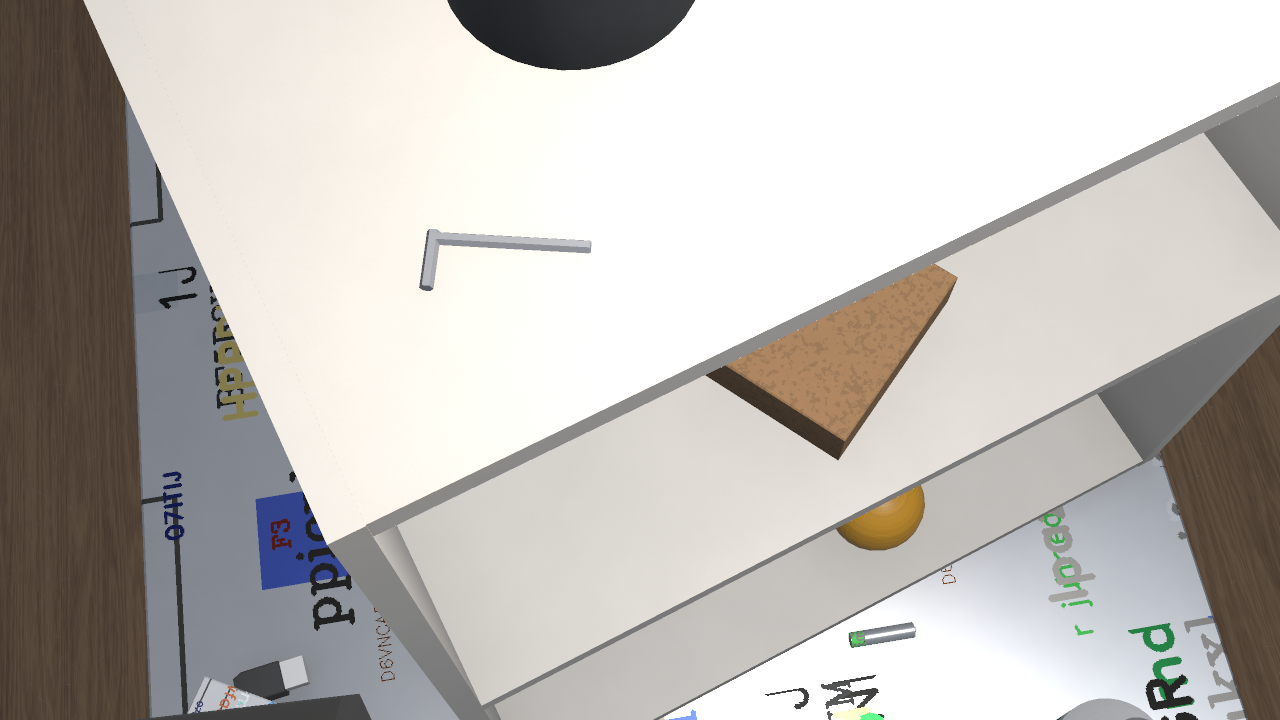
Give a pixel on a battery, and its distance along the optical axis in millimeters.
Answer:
[882, 635], 988 millimeters

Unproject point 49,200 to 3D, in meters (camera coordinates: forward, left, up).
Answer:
(2.070, 0.832, 0.225)

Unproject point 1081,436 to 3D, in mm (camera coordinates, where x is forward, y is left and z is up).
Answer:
(1040, -313, -54)

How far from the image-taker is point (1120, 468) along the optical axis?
1030mm

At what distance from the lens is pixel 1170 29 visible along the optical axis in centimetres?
47.2

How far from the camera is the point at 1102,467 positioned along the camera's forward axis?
40.57 inches

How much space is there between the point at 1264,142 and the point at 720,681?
0.476 m

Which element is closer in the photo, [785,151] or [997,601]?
[785,151]

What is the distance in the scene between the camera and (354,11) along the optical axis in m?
0.478

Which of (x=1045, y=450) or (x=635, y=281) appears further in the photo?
(x=1045, y=450)

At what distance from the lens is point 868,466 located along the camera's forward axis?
0.724 m

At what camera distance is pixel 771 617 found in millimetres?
992

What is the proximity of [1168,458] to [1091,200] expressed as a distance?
4.021ft

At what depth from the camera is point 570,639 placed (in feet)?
2.272

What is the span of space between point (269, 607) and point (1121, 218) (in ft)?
2.007

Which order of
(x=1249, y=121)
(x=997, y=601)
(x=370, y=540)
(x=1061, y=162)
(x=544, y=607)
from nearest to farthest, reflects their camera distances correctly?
(x=370, y=540) < (x=1061, y=162) < (x=544, y=607) < (x=1249, y=121) < (x=997, y=601)

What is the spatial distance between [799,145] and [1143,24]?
0.397 ft

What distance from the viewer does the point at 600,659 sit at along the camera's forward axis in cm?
98.2
